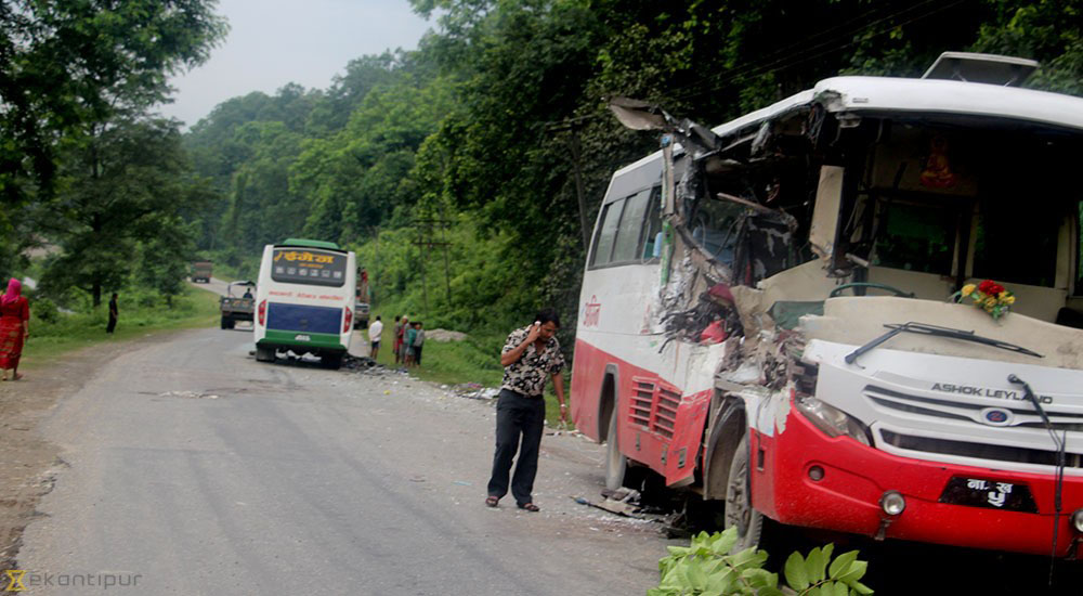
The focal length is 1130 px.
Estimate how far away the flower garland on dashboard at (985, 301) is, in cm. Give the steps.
Edge pixels: (962, 287), (1011, 308)
True size ≈ 30.5 cm
Size in the image = √((1011 − 962)² + (308 − 287)²) = 53 px
Distance from the camera = focal length × true size / size in the image = 1130 × 30.5 / 53 = 650.3 cm
